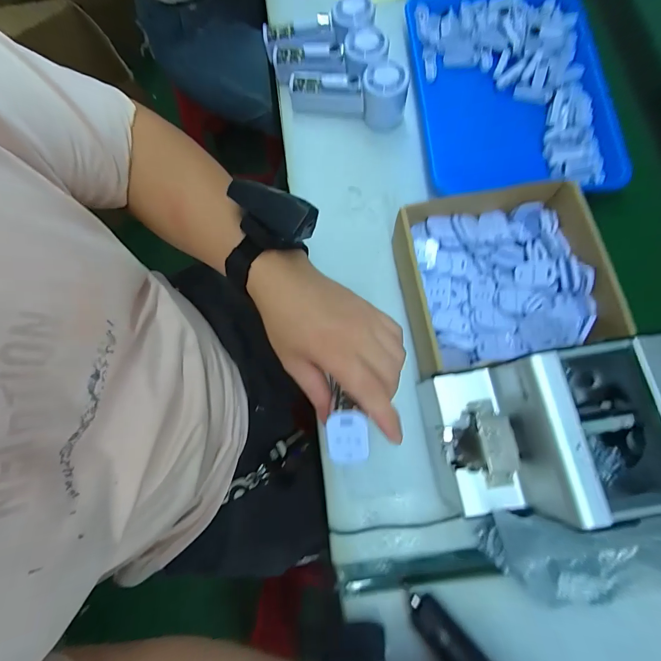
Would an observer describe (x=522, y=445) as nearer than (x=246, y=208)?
No

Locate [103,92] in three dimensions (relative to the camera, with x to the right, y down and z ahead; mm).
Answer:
(-189, -198, 286)

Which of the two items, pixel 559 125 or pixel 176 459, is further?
pixel 559 125

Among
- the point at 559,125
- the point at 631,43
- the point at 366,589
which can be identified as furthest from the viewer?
the point at 631,43

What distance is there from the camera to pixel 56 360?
0.215 metres

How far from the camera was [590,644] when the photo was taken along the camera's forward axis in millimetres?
425

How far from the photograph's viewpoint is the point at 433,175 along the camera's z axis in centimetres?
52.2

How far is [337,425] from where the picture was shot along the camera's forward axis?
239 millimetres

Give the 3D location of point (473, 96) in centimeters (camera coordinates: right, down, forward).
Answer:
(20.6, -33.6, 49.2)

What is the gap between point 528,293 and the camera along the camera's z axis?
387 millimetres

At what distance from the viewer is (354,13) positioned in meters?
0.449

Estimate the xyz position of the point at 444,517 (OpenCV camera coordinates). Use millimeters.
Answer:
(118, 195, 357)

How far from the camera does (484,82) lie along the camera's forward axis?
0.490 m

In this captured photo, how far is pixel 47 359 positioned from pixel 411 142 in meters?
0.503

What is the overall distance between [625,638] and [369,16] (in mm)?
847

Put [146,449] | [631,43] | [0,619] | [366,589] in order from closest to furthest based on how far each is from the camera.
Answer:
[0,619], [146,449], [366,589], [631,43]

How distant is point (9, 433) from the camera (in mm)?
186

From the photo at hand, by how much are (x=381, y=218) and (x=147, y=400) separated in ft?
1.061

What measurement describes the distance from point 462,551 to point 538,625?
0.228m

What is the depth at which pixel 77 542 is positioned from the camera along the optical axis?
227 millimetres

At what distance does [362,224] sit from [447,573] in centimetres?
40.3

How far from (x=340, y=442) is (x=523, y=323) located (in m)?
0.260

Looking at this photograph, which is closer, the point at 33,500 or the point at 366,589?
the point at 33,500
